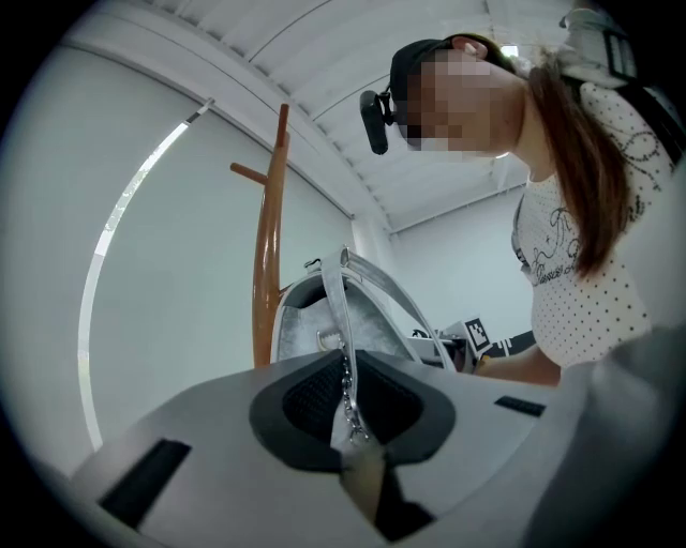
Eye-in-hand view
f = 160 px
From the camera, how far is the point at (208,176)? I need it in m.
Answer: approximately 0.53 m
Please compare the point at (244,165) and the point at (426,249) and say which is nearer to the camera.
Answer: the point at (244,165)
Give me the range from the camera to the point at (443,270). I need it in m.
Answer: approximately 2.15 m
